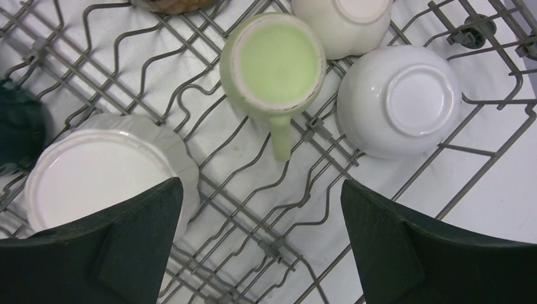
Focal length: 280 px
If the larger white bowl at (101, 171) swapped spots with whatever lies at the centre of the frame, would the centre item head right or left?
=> Left
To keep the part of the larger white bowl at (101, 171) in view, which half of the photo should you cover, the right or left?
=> Right
